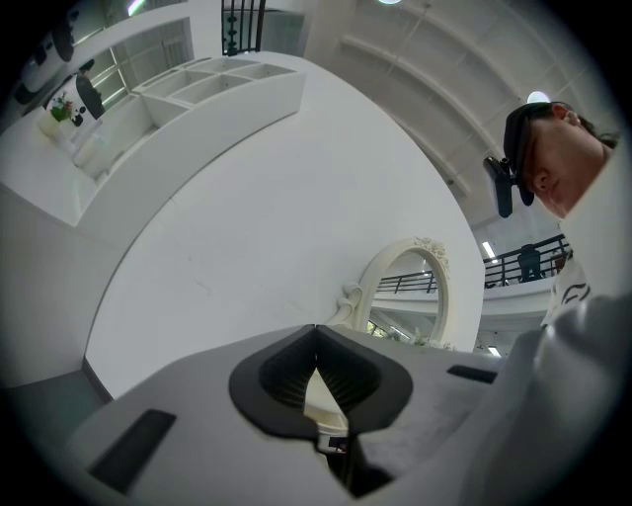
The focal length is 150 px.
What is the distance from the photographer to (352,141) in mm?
731

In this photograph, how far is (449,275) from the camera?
1.945 feet

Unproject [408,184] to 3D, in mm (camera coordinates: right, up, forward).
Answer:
(554, 414, 761)

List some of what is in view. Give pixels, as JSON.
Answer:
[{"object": "oval carved mirror", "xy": [406, 288]}]

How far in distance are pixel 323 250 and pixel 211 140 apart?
1.980 ft

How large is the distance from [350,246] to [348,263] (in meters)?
0.066

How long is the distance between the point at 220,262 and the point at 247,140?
0.572 m

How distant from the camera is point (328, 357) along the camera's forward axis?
8.8cm

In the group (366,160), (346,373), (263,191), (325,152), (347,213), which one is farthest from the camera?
(366,160)

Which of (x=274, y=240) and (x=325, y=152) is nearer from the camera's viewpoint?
(x=274, y=240)

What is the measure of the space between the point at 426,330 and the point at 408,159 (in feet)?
3.533

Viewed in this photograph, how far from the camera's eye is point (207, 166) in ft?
1.600

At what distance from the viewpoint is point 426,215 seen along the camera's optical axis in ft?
2.398

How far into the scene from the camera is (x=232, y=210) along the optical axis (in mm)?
474

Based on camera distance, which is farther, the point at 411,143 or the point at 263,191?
the point at 411,143

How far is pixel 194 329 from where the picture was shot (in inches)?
13.87

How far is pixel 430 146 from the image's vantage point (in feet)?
10.219

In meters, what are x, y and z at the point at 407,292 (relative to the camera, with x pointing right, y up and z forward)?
(0.393, -0.165, 0.569)
